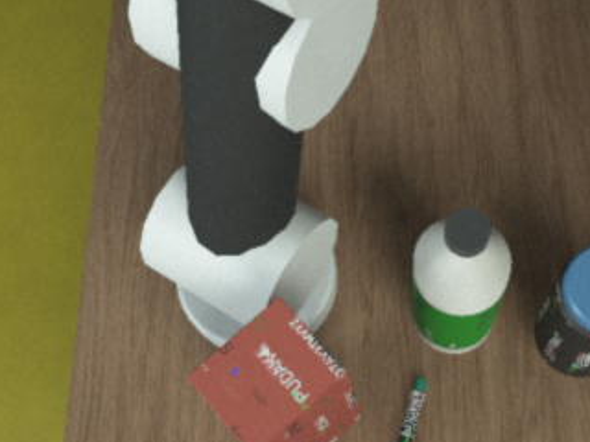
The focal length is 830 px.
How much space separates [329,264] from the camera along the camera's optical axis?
2.357 feet

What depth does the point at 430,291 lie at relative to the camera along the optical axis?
585mm

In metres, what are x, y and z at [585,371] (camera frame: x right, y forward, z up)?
(0.234, 0.659, -0.121)

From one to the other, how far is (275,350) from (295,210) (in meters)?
0.13

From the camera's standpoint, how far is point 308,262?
2.122 feet

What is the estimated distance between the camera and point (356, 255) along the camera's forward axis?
75.6 cm

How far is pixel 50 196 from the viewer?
159.4 centimetres

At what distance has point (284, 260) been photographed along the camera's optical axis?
1.973 ft

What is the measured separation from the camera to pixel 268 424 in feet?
1.72

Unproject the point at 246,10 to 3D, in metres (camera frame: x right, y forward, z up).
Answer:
(-0.026, 0.437, 0.112)

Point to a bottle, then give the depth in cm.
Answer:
(458, 280), 56.5 cm

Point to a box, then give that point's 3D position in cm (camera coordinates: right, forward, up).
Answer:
(279,391), at (-1.0, 53.2, -10.8)

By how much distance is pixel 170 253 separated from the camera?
0.64 m
